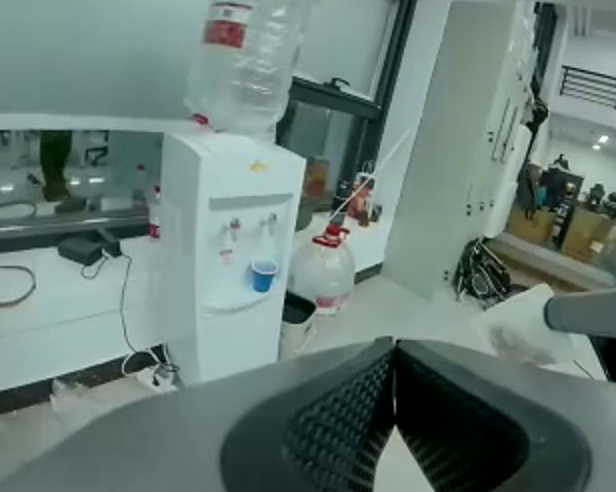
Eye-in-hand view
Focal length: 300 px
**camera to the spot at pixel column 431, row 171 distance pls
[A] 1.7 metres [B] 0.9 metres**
[A]

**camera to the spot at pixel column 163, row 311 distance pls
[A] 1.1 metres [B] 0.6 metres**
[A]

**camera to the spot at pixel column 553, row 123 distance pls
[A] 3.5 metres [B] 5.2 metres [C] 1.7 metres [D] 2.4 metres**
[B]

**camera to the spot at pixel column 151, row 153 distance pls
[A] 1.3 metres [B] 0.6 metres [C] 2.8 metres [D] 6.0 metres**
[A]

